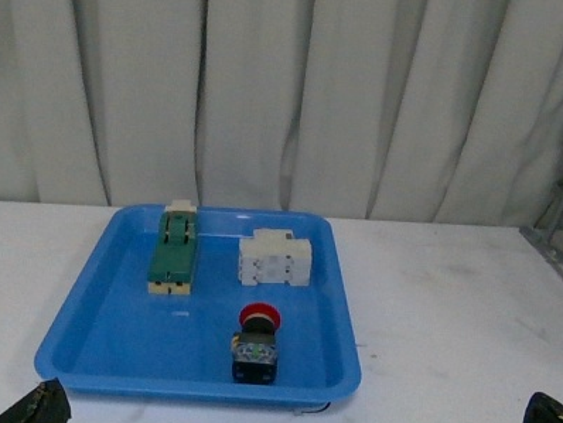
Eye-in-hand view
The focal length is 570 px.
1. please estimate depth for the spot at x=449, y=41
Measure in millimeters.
651
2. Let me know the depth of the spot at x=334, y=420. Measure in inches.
17.4
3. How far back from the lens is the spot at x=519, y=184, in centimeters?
74.2
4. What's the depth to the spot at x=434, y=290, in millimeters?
629
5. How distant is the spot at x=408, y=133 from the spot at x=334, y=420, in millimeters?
380
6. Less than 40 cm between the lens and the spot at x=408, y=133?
No
